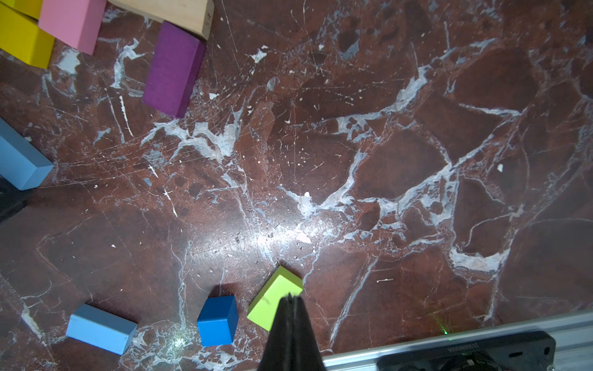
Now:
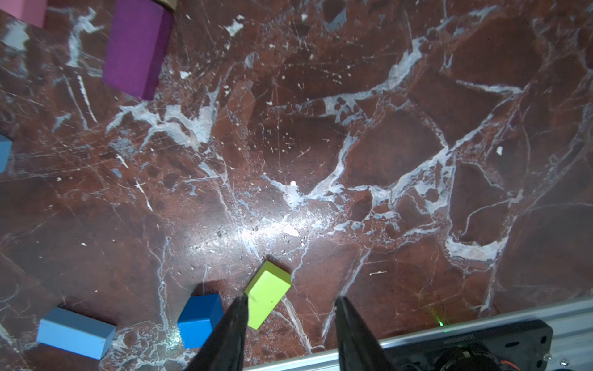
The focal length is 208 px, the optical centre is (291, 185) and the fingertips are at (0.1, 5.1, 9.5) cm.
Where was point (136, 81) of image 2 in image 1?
[171, 101]
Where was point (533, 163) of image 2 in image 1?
[533, 179]
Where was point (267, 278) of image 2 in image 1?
[280, 282]
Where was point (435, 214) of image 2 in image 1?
[439, 226]
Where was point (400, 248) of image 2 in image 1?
[406, 257]
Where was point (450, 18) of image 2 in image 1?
[453, 49]
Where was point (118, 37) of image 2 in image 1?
[157, 63]
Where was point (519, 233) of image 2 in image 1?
[520, 246]
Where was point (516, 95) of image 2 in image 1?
[515, 118]
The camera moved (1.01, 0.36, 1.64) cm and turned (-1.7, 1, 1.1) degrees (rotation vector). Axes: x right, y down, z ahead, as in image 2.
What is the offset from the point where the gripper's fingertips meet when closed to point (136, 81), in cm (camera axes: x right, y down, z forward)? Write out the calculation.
In image 1: (171, 101)
Lens distortion: small
With the camera's turn undone = (171, 101) rotated by (1.7, -1, -1.1) degrees = (163, 95)
Parallax in x = 163 - 136 = 27 px
Pixels from centre = 163 - 291 = -128 px
Depth = (focal length · move right - pixels from centre · move ahead) / parallax = (208 · 1.01 - (-128) · 1.64) / 27 = (210.08 - (-209.92)) / 27 = 420 / 27 = 15.6 cm
Right of the camera ≈ -11.6 cm
Down from the camera ≈ -7.3 cm
Offset = (right, down, depth) - fingertips = (-11.6, -7.3, 15.6) - (0.1, 5.1, 9.5) = (-11.7, -12.4, 6.1) cm
Would closing now pinch that exact spot? no
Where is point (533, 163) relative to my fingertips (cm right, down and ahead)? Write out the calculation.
In image 1: (533, 179)
Lens distortion: small
With the camera's turn undone = (533, 179) rotated by (1.7, -1, -1.1) degrees = (525, 168)
Parallax in x = 525 - 533 = -8 px, too small to triangulate
Depth ≈ 19.2 cm
Right of the camera ≈ 22.5 cm
Down from the camera ≈ -1.9 cm
Offset = (right, down, depth) - fingertips = (22.5, -1.9, 19.2) - (0.1, 5.1, 9.5) = (22.4, -7.0, 9.7) cm
Would closing now pinch that exact spot? no
